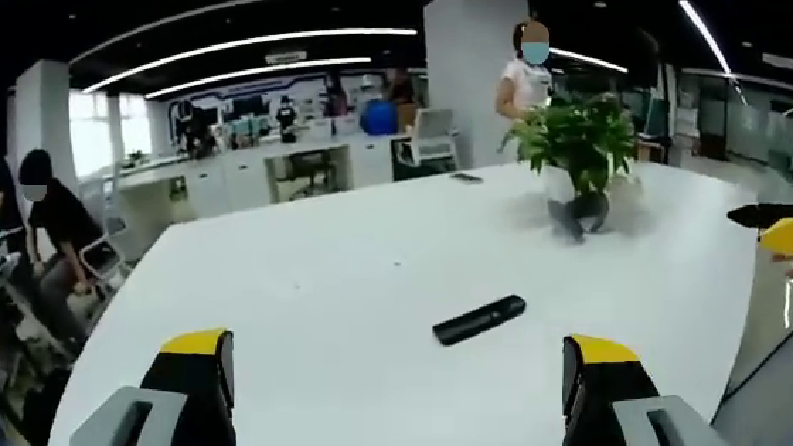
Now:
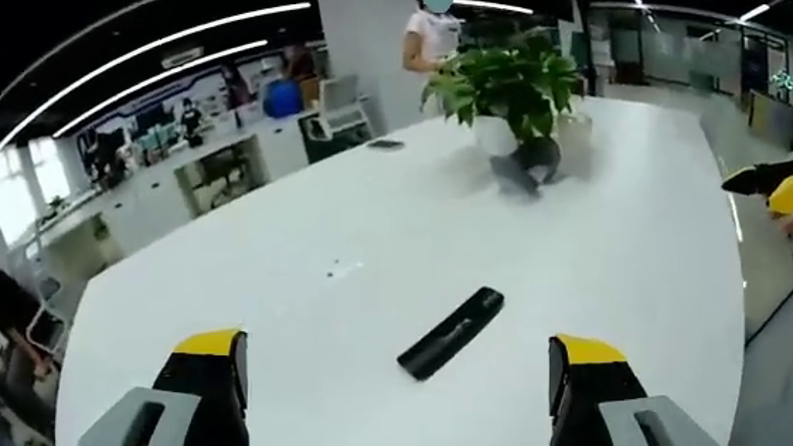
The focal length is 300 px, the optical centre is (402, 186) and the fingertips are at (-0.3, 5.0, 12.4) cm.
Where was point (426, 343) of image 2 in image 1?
[458, 321]
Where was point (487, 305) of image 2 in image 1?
[513, 308]
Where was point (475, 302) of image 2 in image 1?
[503, 303]
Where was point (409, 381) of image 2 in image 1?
[437, 345]
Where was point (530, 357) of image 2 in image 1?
[543, 360]
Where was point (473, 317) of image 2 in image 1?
[500, 312]
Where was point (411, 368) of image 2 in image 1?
[442, 337]
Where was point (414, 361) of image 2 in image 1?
[445, 332]
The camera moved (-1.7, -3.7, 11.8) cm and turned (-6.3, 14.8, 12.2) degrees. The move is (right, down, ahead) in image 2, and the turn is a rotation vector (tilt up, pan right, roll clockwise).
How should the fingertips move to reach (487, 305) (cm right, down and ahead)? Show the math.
Match in image 1: (513, 308)
Lens distortion: large, but it mostly cancels out here
With the camera's turn undone = (513, 308) rotated by (6.3, -14.8, -12.2) degrees = (447, 249)
Parallax in y = 249 - 305 = -56 px
Pixels from centre = 249 - 186 = 63 px
Depth = (focal length × move down - pixels from centre × move ahead) / parallax = (300 × (-3.7) - 63 × 11.8) / (-56) = (-1110 - 743.4) / (-56) = -1853.4 / (-56) = 33.1 cm
Right of the camera ≈ 10.3 cm
Down from the camera ≈ 14.2 cm
Offset = (right, down, depth) - fingertips = (10.3, 14.2, 33.1) - (-0.3, 5.0, 12.4) = (10.6, 9.2, 20.7) cm
Between the fingers? no
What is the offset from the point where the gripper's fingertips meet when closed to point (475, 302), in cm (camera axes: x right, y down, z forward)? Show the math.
Match in image 1: (503, 303)
Lens distortion: small
With the camera's turn undone = (503, 303) rotated by (6.3, -14.8, -12.2) degrees = (437, 247)
Parallax in y = 247 - 302 = -55 px
Pixels from centre = 247 - 186 = 61 px
Depth = (focal length × move down - pixels from centre × move ahead) / parallax = (300 × (-3.7) - 61 × 11.8) / (-55) = (-1110 - 719.8) / (-55) = -1829.8 / (-55) = 33.3 cm
Right of the camera ≈ 8.7 cm
Down from the camera ≈ 13.8 cm
Offset = (right, down, depth) - fingertips = (8.7, 13.8, 33.3) - (-0.3, 5.0, 12.4) = (9.0, 8.8, 20.9) cm
Between the fingers? no
